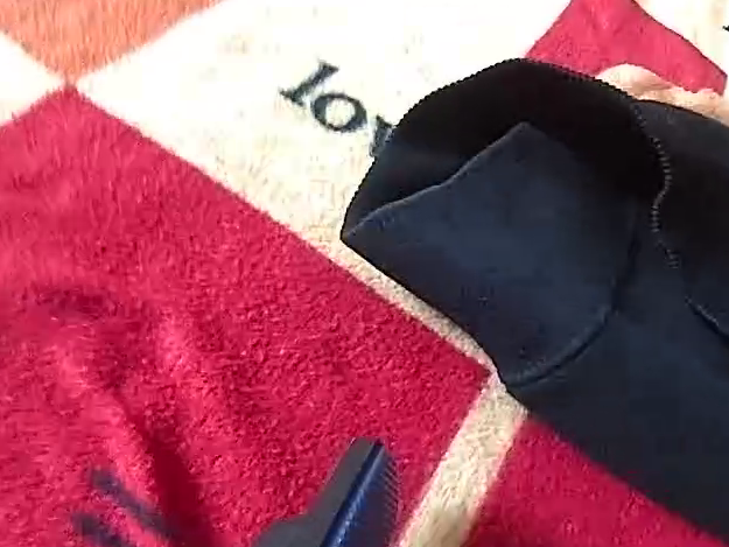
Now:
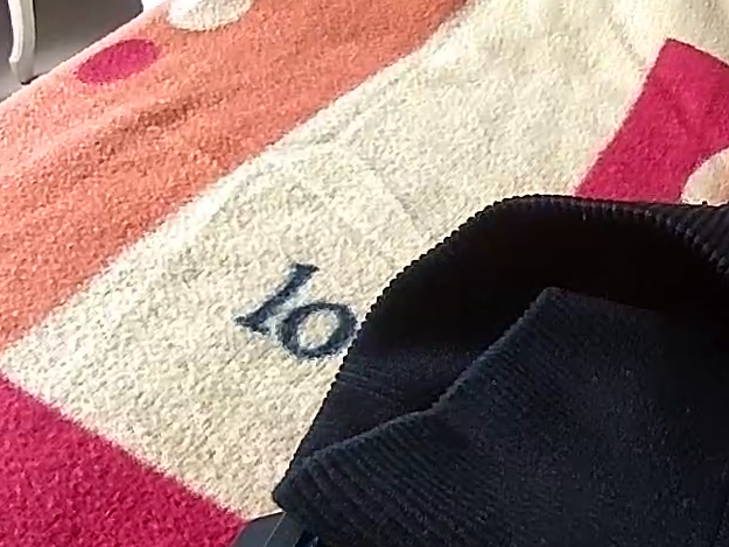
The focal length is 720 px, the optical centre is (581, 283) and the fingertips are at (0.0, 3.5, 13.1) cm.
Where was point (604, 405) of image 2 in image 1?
[544, 204]
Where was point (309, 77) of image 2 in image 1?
out of view
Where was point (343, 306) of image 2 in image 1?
[357, 100]
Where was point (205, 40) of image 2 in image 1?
out of view
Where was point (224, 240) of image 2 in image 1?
[265, 31]
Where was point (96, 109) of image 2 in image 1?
out of view
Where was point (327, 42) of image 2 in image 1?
out of view
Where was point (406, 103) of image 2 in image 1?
out of view
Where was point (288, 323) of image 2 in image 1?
[318, 103]
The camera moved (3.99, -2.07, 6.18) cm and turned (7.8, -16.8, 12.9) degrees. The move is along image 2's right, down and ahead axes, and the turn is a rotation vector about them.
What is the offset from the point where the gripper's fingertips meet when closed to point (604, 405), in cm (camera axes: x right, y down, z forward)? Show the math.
In image 1: (544, 204)
Lens distortion: small
Corrected for the turn = (544, 204) rotated by (-7.8, 16.8, -12.9) degrees = (751, 288)
Disparity in x = 751 - 604 = 147 px
Pixels from centre = 751 - 581 = 170 px
Depth = (focal length × move right - pixels from centre × move ahead) / disparity = (720 × 3.99 - 170 × 6.18) / 147 = (2872.8 - 1050.6) / 147 = 1822.2 / 147 = 12.4 cm
Right of the camera = (x - centre x) × depth / focal length = (604 - 581) × 12.4 / 720 = 0.4 cm
Down from the camera = (y - centre y) × depth / focal length = (405 - 283) × 12.4 / 720 = 2.1 cm
Offset = (right, down, depth) - fingertips = (0.4, 2.1, 12.4) - (0.0, 3.5, 13.1) = (0.4, -1.4, -0.7) cm
Would closing now pinch that exact spot? maybe
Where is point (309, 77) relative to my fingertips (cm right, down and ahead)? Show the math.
In image 1: out of view, so can't triangulate
Estimated depth ≈ 22.0 cm
Right of the camera ≈ -9.0 cm
Down from the camera ≈ -6.8 cm
Offset = (right, down, depth) - fingertips = (-9.0, -6.8, 22.0) - (0.0, 3.5, 13.1) = (-9.0, -10.3, 8.9) cm
Would closing now pinch that exact spot? no
